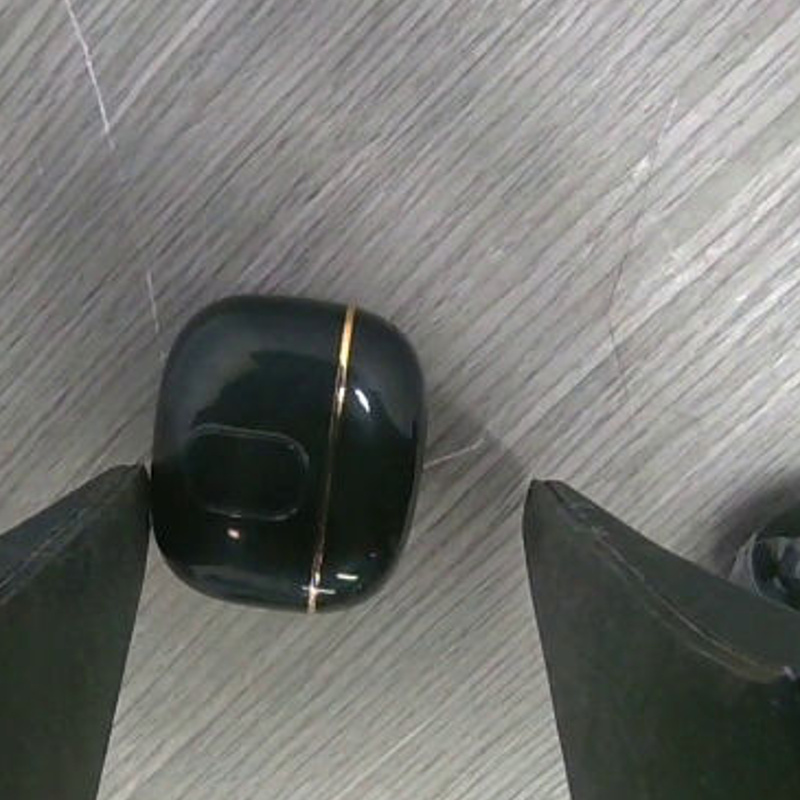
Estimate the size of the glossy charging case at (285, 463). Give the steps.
Actual size ≈ 5.1 cm
Edge pixels: (270, 606), (304, 301)
Apparent size = √((304 - 270)² + (606 - 301)²) = 307 px
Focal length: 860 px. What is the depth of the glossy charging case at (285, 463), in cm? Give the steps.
Depth = focal length × actual size / apparent size = 860 × 5.1 / 307 = 14.3 cm
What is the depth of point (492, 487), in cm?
15.8
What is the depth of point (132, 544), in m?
0.146
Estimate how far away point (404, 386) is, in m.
0.140
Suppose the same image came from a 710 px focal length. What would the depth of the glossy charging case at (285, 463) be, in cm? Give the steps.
Depth = focal length × actual size / apparent size = 710 × 5.1 / 307 = 11.8 cm
